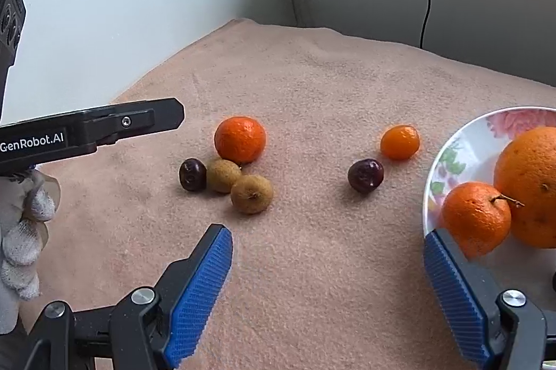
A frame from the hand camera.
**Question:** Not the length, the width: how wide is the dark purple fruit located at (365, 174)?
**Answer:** 0.9 inches

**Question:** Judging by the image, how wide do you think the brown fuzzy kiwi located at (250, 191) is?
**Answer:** 1.1 inches

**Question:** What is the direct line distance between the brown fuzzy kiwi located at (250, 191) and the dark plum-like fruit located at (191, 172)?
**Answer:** 2.3 inches

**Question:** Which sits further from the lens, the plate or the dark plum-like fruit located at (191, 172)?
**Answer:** The dark plum-like fruit

